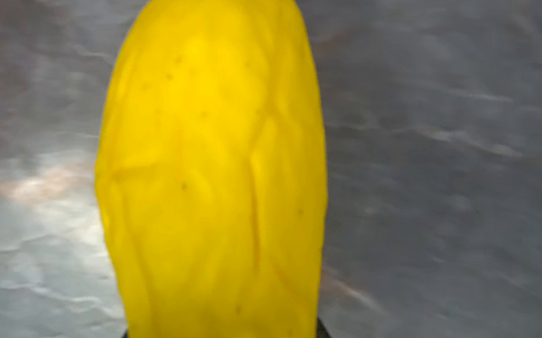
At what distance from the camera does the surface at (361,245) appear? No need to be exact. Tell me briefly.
About 0.12 m.

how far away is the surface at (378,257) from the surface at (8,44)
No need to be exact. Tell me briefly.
Roughly 0.12 m.

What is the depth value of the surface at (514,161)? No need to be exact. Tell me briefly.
Close to 0.12 m.

